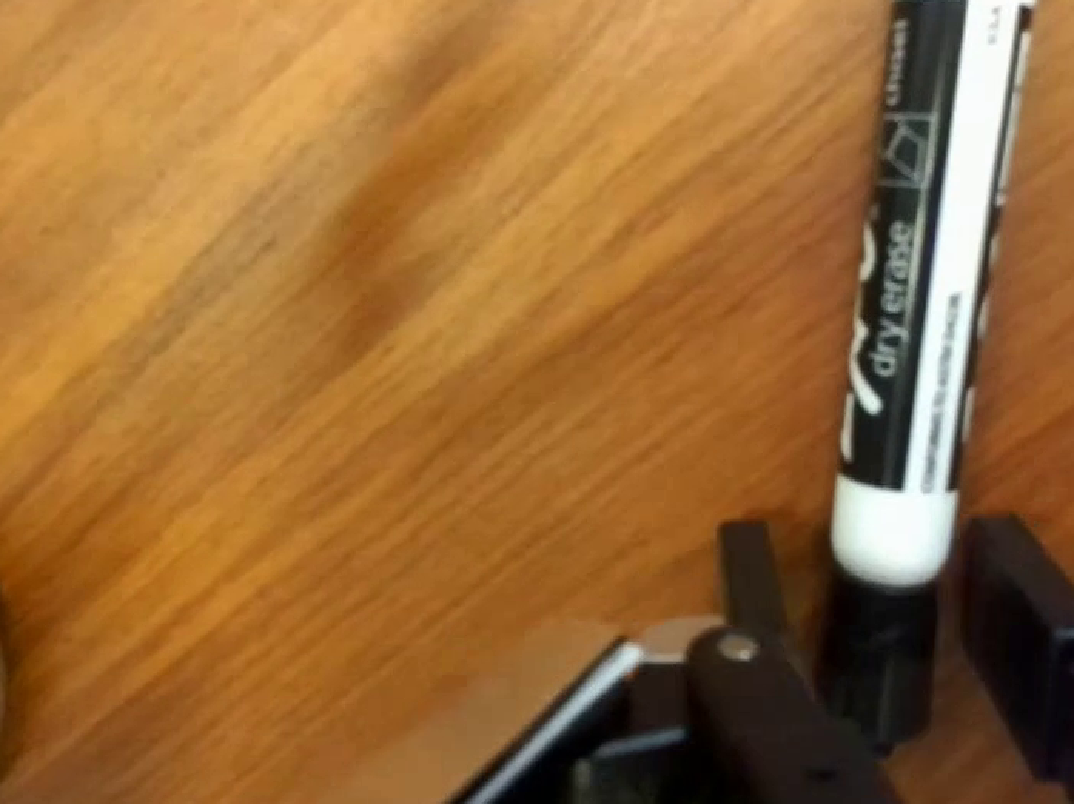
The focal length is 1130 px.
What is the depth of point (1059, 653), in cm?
12.8
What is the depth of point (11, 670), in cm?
19.9
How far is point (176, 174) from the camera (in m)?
0.175
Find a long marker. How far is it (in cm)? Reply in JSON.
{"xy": [931, 290], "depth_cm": 15.6}
